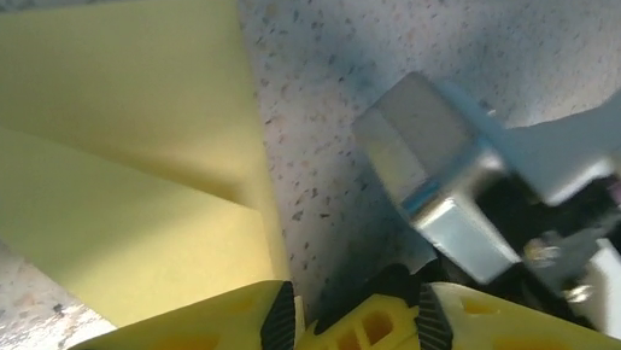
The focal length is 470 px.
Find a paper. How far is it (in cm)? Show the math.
Position in the image: (142, 245)
Endpoints: (86, 300), (129, 168)
Size in pixels = √((129 − 86)² + (300 − 168)²) = 139 px
Physical size ≈ 3.4 cm
Distance from the camera = focal length × physical size / size in pixels = 470 × 3.4 / 139 = 11.5 cm
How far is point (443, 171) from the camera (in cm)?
9.6
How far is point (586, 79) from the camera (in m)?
0.326
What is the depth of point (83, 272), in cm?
11.4
